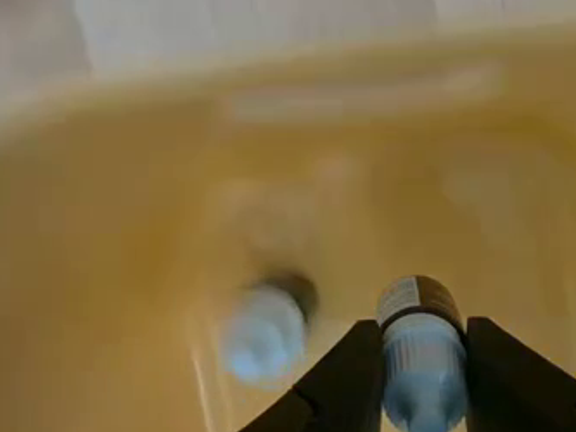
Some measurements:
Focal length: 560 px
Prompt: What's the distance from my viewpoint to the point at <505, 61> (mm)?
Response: Around 143 millimeters

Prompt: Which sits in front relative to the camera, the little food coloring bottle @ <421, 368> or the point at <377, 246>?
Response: The little food coloring bottle @ <421, 368>

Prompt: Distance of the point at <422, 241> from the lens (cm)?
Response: Around 14.9 centimeters

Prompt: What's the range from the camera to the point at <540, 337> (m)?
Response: Around 0.146 meters

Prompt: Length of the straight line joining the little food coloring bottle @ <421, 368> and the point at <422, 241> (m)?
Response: Around 0.068 meters

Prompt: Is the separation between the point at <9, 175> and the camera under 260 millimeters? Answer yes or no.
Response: Yes

